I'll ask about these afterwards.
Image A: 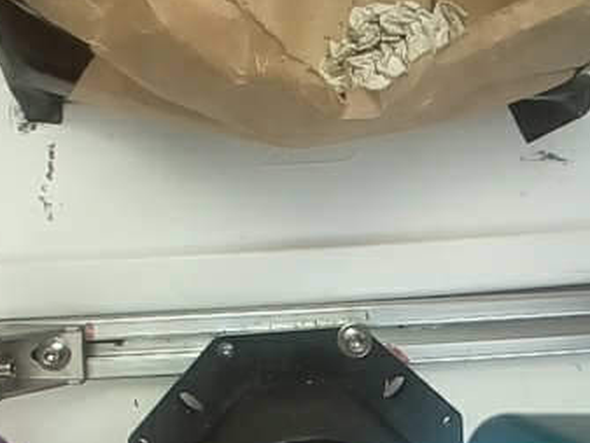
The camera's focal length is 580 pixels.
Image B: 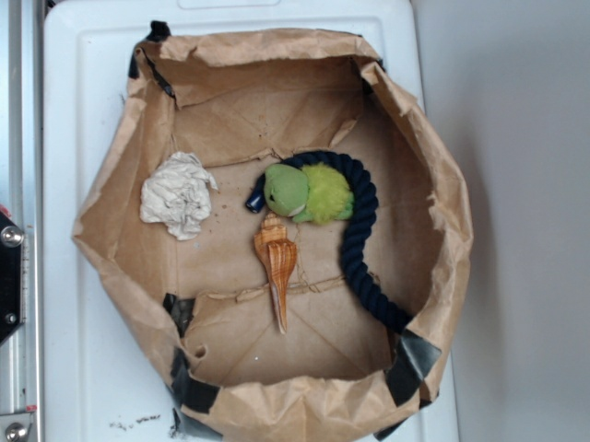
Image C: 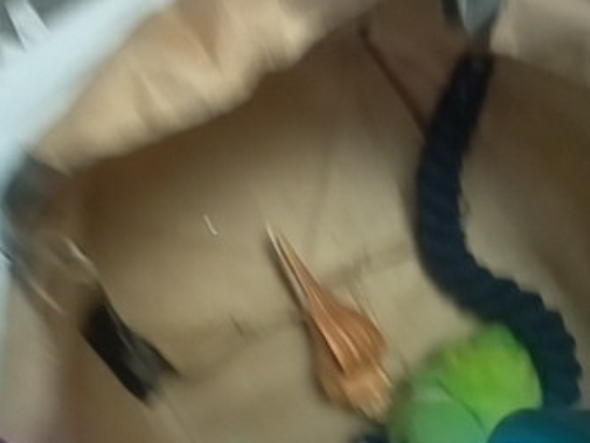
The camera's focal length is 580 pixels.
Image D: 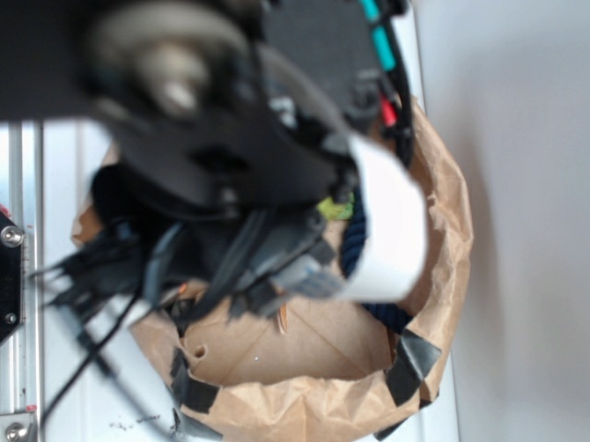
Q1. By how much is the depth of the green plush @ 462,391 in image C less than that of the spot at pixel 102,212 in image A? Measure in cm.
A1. 4.4 centimetres.

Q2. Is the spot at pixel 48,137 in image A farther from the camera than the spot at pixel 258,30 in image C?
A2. Yes.

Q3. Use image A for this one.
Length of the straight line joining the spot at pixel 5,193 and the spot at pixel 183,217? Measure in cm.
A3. 9.5 centimetres.

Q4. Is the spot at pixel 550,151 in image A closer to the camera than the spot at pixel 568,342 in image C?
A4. No.

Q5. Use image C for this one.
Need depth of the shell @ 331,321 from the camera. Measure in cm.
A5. 25.4 centimetres.

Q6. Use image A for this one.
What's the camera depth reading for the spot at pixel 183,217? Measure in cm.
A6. 29.2 centimetres.

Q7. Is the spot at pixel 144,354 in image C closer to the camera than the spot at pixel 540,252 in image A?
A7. Yes.

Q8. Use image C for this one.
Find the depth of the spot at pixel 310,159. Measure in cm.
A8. 28.0 centimetres.

